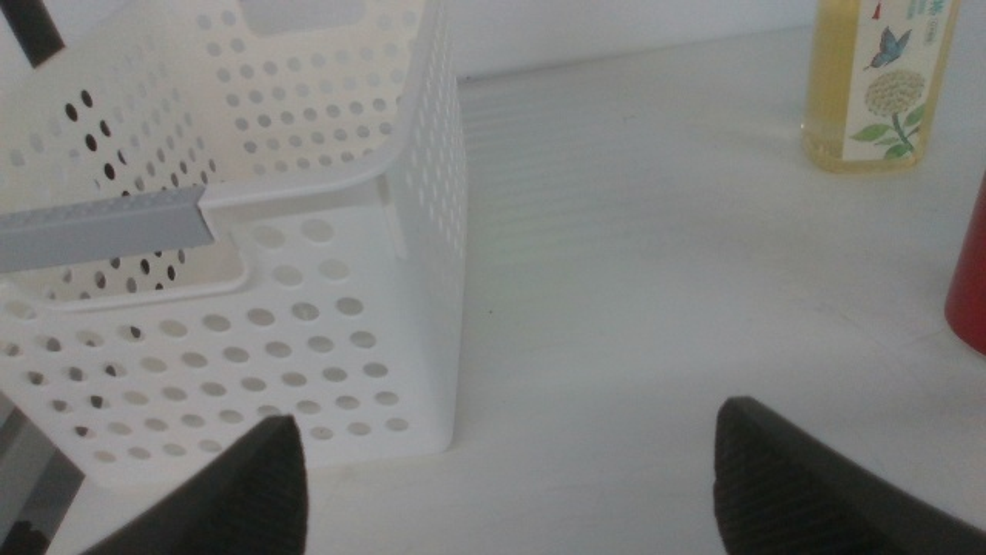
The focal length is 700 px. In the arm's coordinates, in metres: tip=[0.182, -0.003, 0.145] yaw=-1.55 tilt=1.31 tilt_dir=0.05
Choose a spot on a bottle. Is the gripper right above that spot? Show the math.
Bottle: pixel (882, 37)
Going straight down, the gripper lands: below the picture
Offset right in the picture ≈ 0.190 m
Offset up in the picture ≈ 0.274 m
Picture right, in the arm's axes = (cos(yaw), sin(yaw)) = (cos(-1.55), sin(-1.55)) = (0.021, -1.000)
Picture up, in the arm's axes = (-sin(yaw), cos(yaw)) = (1.000, 0.021)
Move = offset right × picture right + offset up × picture up = 0.190 × (0.021, -1.000) + 0.274 × (1.000, 0.021) = (0.278, -0.184) m
New position = tip + move = (0.182, -0.003) + (0.278, -0.184) = (0.460, -0.187) m
Length of the move = √(0.278² + (-0.184)²) = 0.333 m
Lined up (within 0.02 m)? 0.333 ≥ 0.02, so no
